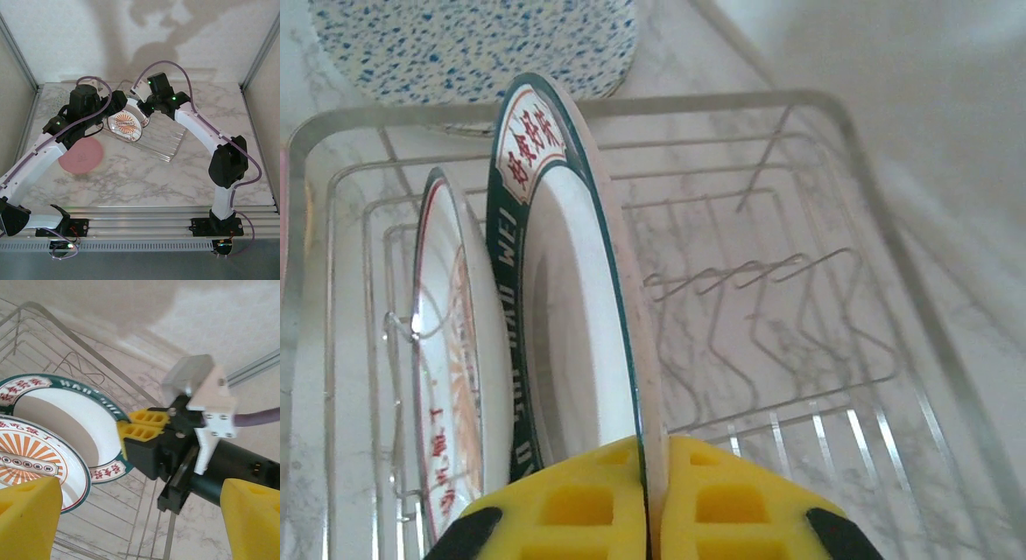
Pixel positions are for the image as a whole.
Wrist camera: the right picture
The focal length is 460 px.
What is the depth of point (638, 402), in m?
0.071
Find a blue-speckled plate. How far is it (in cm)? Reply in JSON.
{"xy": [478, 46], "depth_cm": 36.7}
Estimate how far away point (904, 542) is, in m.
0.309
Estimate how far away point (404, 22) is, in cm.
36.1
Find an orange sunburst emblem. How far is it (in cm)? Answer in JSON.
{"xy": [455, 351], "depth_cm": 22.7}
